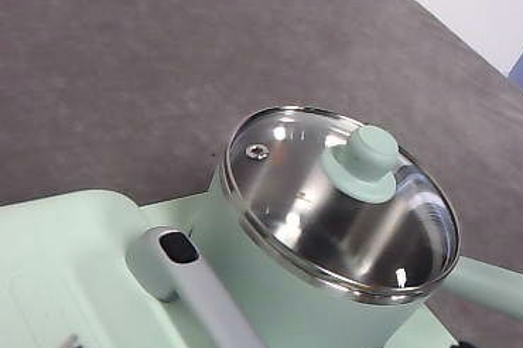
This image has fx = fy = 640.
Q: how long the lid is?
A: 0.154 meters.
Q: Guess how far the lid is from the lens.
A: 0.374 meters.
